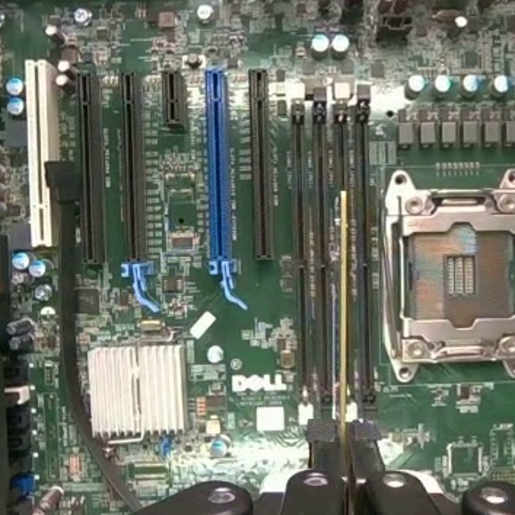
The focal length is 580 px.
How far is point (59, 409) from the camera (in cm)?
28.1
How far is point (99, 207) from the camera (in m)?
0.276
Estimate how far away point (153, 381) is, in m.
0.276
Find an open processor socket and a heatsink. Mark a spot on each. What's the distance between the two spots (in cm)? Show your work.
Open processor socket: pixel (455, 270), depth ~ 28.2 cm
Heatsink: pixel (136, 388), depth ~ 27.6 cm
Gap across the image ~ 16.5 cm
Depth gap = 28.2 - 27.6 = 0.6 cm
Straight-line distance = sqrt(gap across the image**2 + depth gap**2) = sqrt(16.5**2 + 0.6**2) = 16.5 cm
